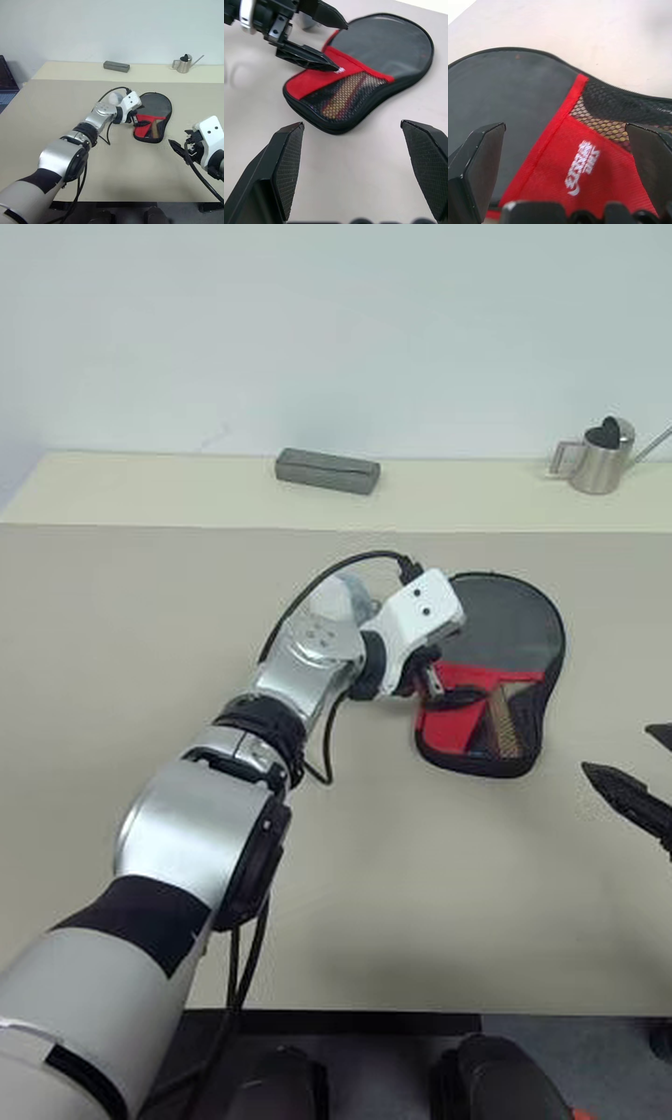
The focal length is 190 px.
- Check if the dark round blade at pixel (495,102) is closer to camera than the white logo at pixel (583,167). Yes or no?
- No.
- hey which is further back, the point at (541,106) or the point at (572,202)
- The point at (541,106).
- From the camera's point of view, is the point at (469,81) or the point at (479,188) farther away?
- The point at (469,81).
- Estimate the true distance between the dark round blade at pixel (495,102) and the point at (492,132).
- 9.4 cm.
- What's the range from the camera to the point at (492,132)?
- 8.2 cm.
- depth of the point at (483,93)
- 17.7 cm.
- The point at (492,153): more than 6 cm from the lens or not? Yes or no?
- Yes.
